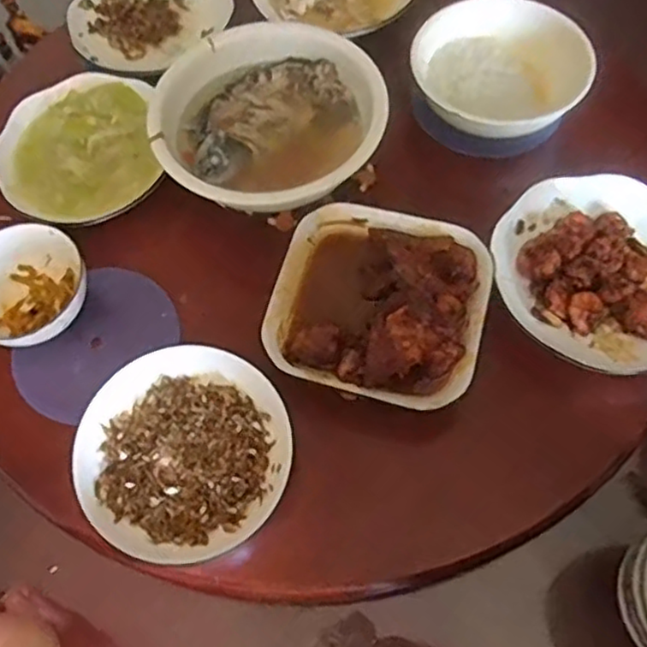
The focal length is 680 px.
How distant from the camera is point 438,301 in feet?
1.841

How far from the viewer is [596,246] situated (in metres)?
0.623

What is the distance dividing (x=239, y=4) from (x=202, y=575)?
589 mm

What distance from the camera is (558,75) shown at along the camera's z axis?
695mm

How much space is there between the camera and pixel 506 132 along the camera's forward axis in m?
0.662

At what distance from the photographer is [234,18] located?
0.735 meters

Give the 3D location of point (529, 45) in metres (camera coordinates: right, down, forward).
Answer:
(0.210, -0.285, 0.703)

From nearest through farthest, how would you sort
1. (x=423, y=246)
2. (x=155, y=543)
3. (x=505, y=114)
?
(x=155, y=543), (x=423, y=246), (x=505, y=114)

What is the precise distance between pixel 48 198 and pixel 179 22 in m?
0.280

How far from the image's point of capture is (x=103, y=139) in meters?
0.681

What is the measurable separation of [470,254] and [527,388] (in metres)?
0.138

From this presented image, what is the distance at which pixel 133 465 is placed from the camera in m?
0.545

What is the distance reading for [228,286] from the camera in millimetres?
734

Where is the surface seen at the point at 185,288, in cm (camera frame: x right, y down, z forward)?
(-14.9, -3.7, 71.8)

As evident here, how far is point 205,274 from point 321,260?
0.170 m

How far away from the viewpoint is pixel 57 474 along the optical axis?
563 mm

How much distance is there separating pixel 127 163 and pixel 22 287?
0.173 m

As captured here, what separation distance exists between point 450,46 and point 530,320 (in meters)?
0.324

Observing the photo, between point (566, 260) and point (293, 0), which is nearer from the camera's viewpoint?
point (566, 260)

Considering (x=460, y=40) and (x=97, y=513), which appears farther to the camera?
(x=460, y=40)

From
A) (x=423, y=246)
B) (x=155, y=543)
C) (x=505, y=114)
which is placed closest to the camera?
(x=155, y=543)

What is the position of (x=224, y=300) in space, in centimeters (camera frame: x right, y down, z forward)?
(-10.9, -2.5, 73.5)

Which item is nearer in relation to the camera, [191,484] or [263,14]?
[191,484]
